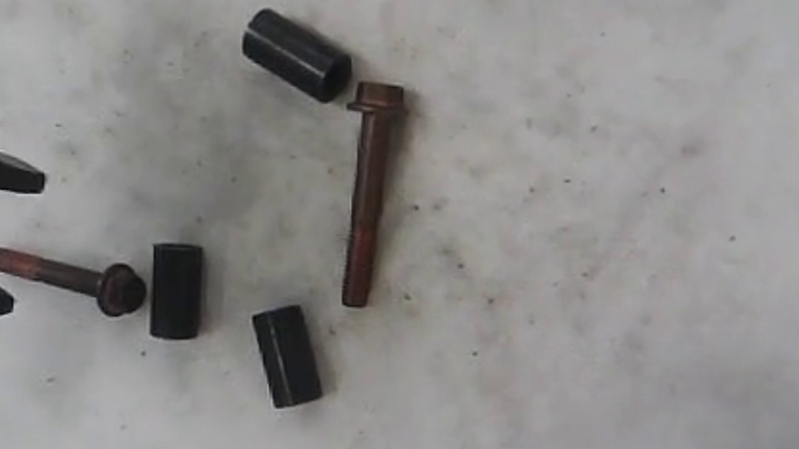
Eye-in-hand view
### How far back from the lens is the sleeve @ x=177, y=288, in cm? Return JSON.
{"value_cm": 33.6}

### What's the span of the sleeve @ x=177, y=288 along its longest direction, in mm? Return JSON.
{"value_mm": 34}

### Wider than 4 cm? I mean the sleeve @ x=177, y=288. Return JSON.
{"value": false}

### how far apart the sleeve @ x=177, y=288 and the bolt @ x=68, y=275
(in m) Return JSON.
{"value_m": 0.051}

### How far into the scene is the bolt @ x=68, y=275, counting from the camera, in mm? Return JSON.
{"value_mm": 358}

